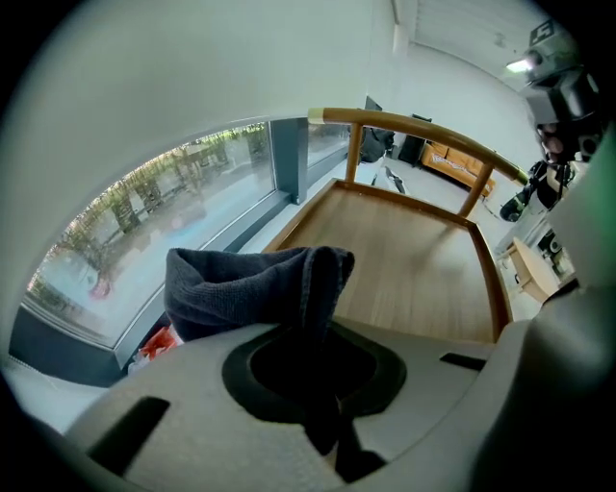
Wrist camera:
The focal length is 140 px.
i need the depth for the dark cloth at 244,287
The camera is 8.1 centimeters from the dark cloth at 244,287.

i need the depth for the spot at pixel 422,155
The camera is 228.3 centimeters from the spot at pixel 422,155.

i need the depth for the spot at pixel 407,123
The camera is 15.3 centimeters from the spot at pixel 407,123.

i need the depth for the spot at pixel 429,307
The camera is 11.2 centimeters from the spot at pixel 429,307.

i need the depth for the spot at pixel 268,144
The camera is 50.6 centimeters from the spot at pixel 268,144.

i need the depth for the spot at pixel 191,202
The camera is 37.0 centimeters from the spot at pixel 191,202.

